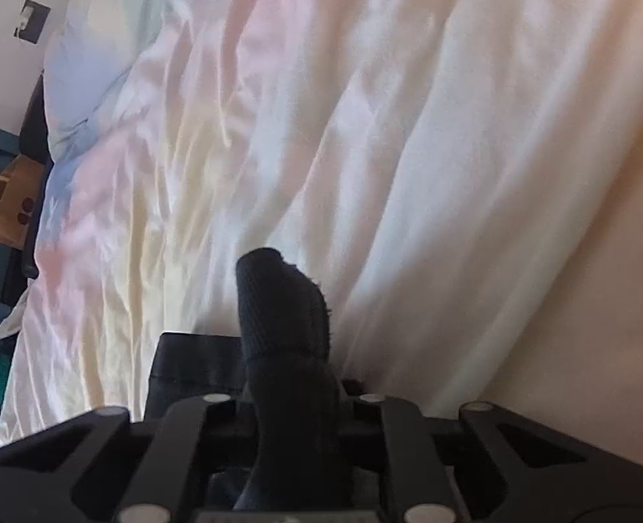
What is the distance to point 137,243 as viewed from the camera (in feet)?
1.267

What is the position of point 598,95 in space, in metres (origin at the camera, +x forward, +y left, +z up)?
(0.110, -0.074, 0.044)

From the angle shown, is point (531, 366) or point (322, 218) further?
point (322, 218)

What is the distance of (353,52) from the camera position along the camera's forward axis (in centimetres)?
20.4

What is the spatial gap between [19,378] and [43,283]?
14.9cm

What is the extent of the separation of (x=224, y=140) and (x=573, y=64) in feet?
0.727

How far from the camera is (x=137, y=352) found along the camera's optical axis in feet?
1.139

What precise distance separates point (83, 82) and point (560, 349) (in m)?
0.789

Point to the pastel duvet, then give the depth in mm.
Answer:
(346, 117), 202 mm

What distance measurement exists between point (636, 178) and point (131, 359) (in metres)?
0.354

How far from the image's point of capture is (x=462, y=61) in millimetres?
155

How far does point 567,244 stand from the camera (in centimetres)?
11.1

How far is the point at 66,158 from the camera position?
73.3 centimetres

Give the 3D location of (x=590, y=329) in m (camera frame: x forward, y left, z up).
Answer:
(0.105, -0.065, -0.016)

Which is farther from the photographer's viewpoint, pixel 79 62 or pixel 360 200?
pixel 79 62

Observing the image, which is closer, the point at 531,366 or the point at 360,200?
the point at 531,366

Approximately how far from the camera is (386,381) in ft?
0.498

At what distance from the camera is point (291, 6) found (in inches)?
9.75
